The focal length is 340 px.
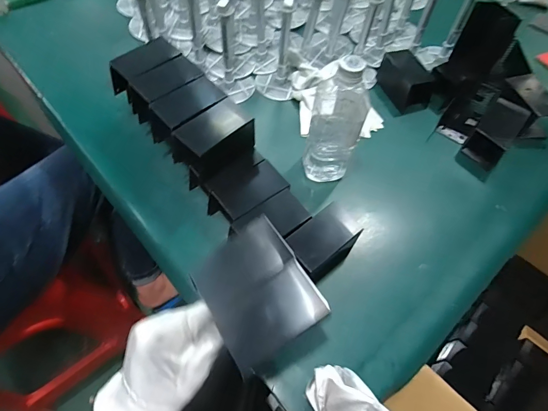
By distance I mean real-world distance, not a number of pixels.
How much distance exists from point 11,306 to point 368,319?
0.591 m

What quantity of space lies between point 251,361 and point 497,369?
23.01 inches

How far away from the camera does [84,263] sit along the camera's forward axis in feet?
3.051

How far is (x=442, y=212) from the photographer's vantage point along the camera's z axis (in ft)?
1.685

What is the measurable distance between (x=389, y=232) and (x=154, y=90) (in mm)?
390

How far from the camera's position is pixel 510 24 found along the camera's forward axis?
525 millimetres

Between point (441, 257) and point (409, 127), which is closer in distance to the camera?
point (441, 257)

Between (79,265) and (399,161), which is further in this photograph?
(79,265)

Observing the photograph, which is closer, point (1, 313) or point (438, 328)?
point (438, 328)

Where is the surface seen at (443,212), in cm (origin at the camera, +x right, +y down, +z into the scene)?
(25.5, 1.0, 51.3)

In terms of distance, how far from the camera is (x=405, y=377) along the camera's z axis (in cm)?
42.6

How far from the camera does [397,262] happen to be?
47.4cm

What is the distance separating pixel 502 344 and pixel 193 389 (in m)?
0.713

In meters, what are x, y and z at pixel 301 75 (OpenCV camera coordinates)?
(0.051, -0.245, 0.641)

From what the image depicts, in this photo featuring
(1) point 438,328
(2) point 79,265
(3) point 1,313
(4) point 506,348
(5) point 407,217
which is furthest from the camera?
(2) point 79,265

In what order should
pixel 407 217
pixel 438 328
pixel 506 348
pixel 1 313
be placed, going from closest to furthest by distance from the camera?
pixel 438 328 < pixel 407 217 < pixel 1 313 < pixel 506 348

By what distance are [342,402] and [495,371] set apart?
54.7 cm

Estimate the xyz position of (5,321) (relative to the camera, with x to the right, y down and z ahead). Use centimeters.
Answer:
(-46.3, 20.0, 59.0)

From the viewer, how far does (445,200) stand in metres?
0.526

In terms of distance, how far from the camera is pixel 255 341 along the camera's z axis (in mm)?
422

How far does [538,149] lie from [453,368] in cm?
45.5

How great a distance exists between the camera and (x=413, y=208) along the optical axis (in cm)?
52.3

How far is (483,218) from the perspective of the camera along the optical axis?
0.510 metres
